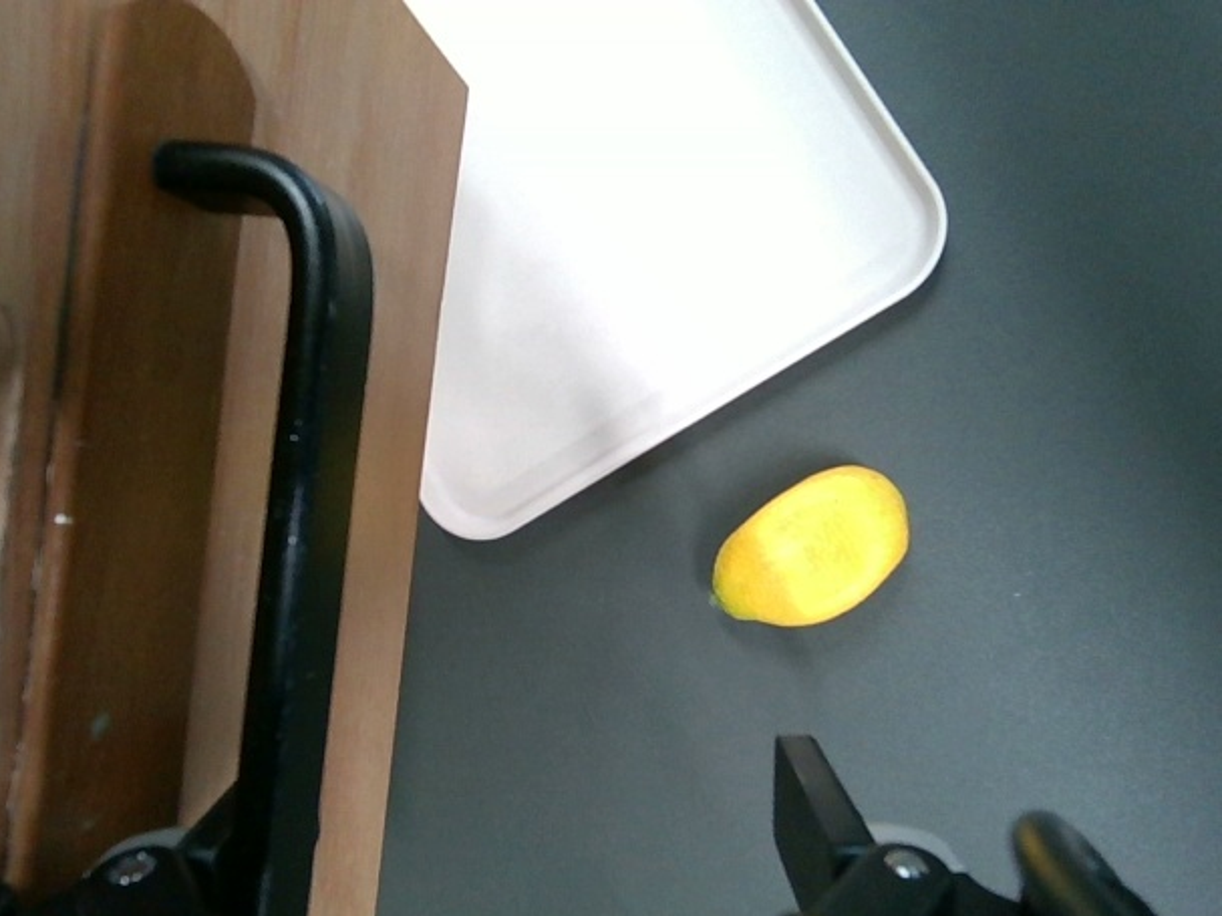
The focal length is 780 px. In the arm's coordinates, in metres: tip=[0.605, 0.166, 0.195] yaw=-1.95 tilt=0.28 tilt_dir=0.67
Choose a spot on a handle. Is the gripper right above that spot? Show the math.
Handle: at (266, 856)
Spot straight below the gripper: (681, 601)
Error right in the image ≈ -0.020 m
Error up in the image ≈ 0.003 m
Image right, in the arm's axes = (cos(yaw), sin(yaw)) = (cos(-1.95), sin(-1.95)) = (-0.370, -0.929)
Image up, in the arm's axes = (-sin(yaw), cos(yaw)) = (0.929, -0.370)
Move = error right × image right + error up × image up = -0.020 × (-0.370, -0.929) + 0.003 × (0.929, -0.370) = (0.010, 0.017) m
Goal = tip + move = (0.605, 0.166) + (0.010, 0.017) = (0.615, 0.183) m
Length of the move = √(0.010² + 0.017²) = 0.01972 m
Lined up (within 0.02 m)? 0.01972 < 0.02, so yes
